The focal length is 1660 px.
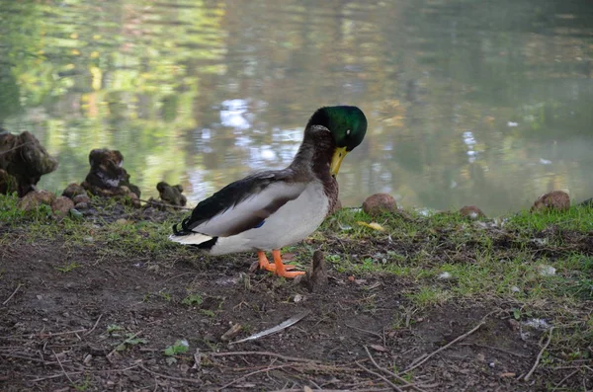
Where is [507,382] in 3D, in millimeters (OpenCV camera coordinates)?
(747, 662, 5891)

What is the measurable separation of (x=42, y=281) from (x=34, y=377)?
5.34 feet

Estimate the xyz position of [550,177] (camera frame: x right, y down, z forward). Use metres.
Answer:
(1.94, -0.14, 12.66)

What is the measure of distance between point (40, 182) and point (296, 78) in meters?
6.32

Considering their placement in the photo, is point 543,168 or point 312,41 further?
point 312,41

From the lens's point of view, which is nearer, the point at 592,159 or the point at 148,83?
the point at 592,159

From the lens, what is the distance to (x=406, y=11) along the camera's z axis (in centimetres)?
2706

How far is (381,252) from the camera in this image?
8.60m

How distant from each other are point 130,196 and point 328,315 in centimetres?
359

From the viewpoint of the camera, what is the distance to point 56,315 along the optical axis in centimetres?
662

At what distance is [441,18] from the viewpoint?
84.2ft

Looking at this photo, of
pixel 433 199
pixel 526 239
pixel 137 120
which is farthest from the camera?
pixel 137 120

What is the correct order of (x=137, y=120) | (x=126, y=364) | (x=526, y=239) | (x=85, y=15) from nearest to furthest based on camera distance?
(x=126, y=364) < (x=526, y=239) < (x=137, y=120) < (x=85, y=15)

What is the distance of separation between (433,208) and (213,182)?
71.9 inches

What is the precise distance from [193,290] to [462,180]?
225 inches

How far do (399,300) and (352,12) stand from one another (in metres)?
19.6

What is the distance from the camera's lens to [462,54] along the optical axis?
2047 cm

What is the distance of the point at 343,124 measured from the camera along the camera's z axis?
24.1 ft

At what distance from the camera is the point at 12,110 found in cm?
1493

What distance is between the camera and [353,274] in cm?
781

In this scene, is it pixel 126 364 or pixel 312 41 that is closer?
pixel 126 364

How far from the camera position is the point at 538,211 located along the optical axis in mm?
9773

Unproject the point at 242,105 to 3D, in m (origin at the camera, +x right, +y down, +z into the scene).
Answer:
(-0.51, -0.86, 15.79)
